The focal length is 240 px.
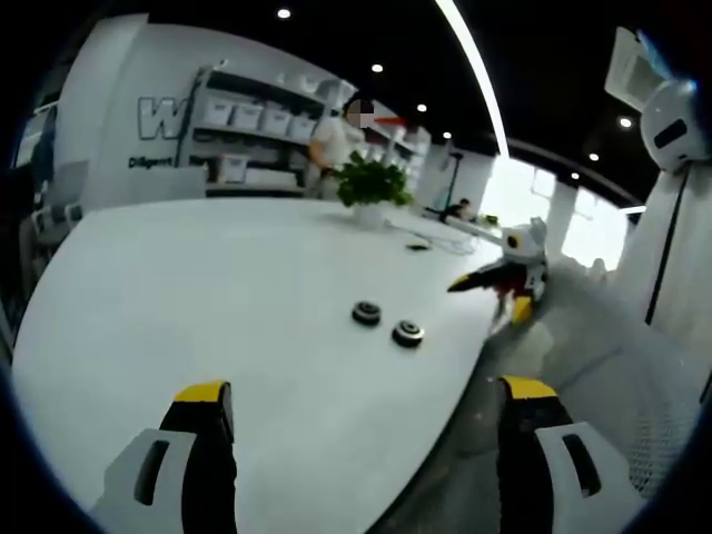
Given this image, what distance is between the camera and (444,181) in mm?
4772

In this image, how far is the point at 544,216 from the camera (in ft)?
12.64

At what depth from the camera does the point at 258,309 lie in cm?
30.1

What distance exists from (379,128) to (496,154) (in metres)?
3.08

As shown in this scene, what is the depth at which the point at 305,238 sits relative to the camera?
0.64 metres

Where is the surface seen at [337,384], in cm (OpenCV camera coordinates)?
(-2.4, 11.2, 22.1)

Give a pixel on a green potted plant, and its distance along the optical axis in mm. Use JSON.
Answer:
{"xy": [373, 184], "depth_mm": 884}

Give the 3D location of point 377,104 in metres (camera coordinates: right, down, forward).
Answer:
(0.278, -2.915, 3.315)

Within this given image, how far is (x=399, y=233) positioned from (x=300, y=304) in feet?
2.51

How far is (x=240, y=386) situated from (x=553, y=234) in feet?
18.44

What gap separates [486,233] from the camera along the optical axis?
2.88m

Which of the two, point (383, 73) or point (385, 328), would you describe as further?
point (383, 73)

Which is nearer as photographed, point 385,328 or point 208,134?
point 385,328

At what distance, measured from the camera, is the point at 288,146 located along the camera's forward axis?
8.551 feet

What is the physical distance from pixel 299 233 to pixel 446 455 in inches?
25.56

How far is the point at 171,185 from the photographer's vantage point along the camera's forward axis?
81.6 cm

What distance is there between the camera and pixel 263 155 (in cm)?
245.9

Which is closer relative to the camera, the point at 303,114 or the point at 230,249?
the point at 230,249
